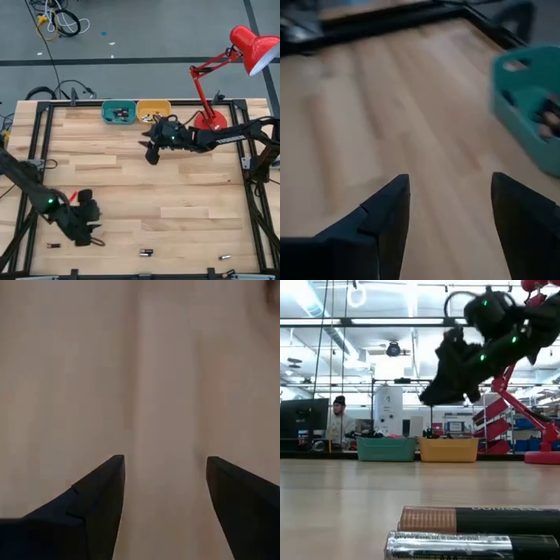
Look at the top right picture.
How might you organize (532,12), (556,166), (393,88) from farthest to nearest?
(532,12) > (393,88) > (556,166)

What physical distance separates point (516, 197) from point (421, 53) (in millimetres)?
376

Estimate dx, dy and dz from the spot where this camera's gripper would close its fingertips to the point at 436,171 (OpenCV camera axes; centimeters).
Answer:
(0.6, 1.3, 15.0)

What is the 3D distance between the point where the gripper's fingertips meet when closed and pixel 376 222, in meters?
0.049

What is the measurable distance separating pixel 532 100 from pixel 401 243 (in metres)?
0.287

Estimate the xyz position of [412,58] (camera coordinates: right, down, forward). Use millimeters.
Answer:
(-12, -130, 408)

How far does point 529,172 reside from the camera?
0.830 ft

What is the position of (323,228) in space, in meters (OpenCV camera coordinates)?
(-0.085, 0.079, 0.225)

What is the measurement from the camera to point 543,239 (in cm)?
6.4

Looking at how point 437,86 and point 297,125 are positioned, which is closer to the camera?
point 297,125

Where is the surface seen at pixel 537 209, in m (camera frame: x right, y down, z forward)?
(0.033, 0.020, 0.071)

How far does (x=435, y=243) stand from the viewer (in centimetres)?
21.1

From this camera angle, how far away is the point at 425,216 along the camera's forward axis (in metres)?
0.227

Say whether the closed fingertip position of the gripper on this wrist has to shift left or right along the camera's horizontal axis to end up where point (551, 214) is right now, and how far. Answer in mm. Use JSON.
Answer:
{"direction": "right", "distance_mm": 24}

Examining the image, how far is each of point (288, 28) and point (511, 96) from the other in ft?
1.246

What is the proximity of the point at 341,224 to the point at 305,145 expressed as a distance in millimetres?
254

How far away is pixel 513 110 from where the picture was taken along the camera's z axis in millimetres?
259

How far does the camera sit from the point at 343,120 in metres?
0.319

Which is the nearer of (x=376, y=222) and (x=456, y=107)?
(x=376, y=222)

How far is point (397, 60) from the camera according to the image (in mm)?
407

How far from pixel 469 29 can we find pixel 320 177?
1.216 feet

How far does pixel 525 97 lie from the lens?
12.70 inches

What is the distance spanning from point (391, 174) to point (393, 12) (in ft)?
1.204

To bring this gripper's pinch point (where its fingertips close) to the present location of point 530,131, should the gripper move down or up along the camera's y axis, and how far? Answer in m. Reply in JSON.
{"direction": "up", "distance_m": 0.028}

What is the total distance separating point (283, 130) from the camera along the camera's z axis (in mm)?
312

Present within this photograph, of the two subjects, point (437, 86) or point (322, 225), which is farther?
point (437, 86)

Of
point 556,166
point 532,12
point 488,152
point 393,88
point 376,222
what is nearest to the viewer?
point 376,222
